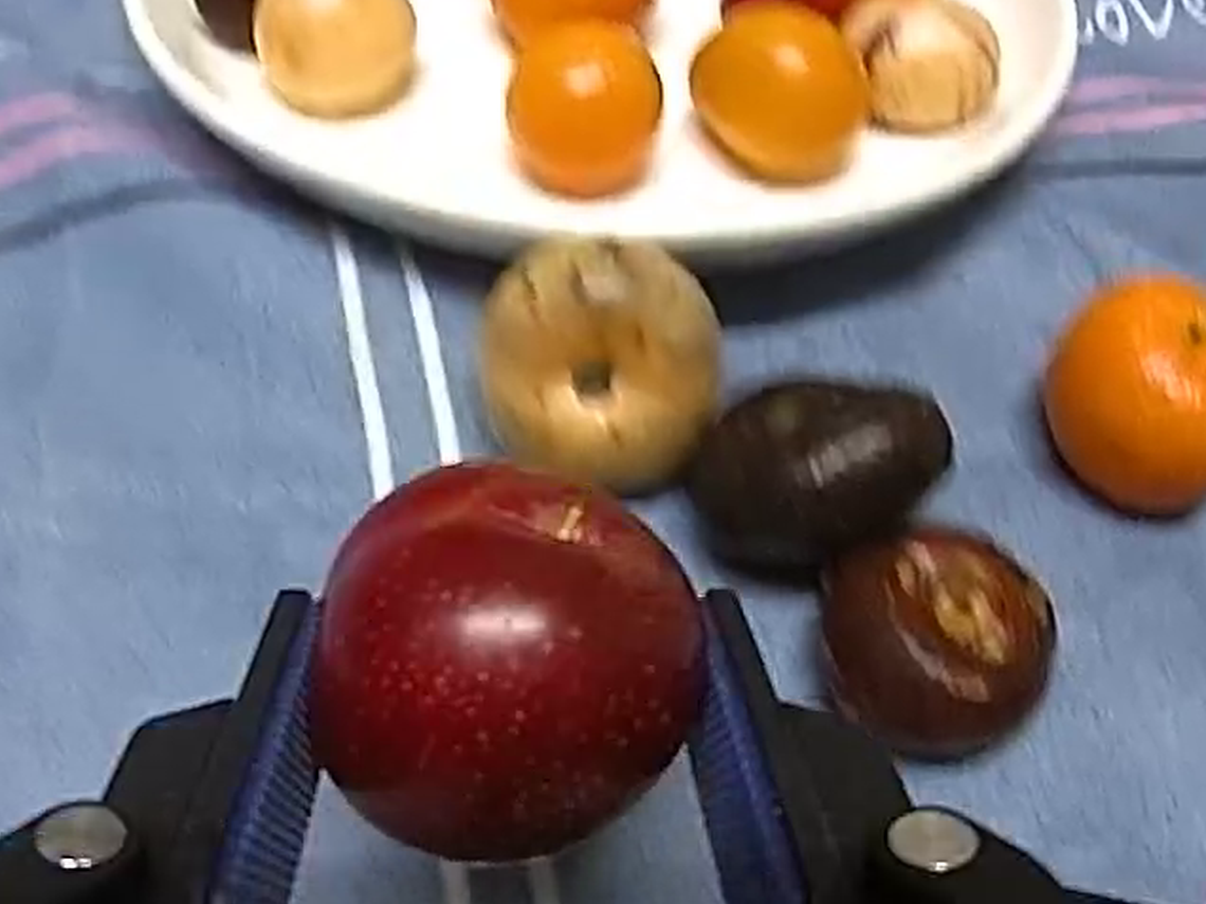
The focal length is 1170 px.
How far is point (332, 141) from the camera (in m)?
0.272
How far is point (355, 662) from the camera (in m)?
0.098
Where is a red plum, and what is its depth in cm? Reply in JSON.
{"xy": [507, 660], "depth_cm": 9.5}
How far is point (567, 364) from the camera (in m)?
0.200
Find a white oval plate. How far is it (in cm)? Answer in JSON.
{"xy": [996, 144], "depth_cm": 23.2}
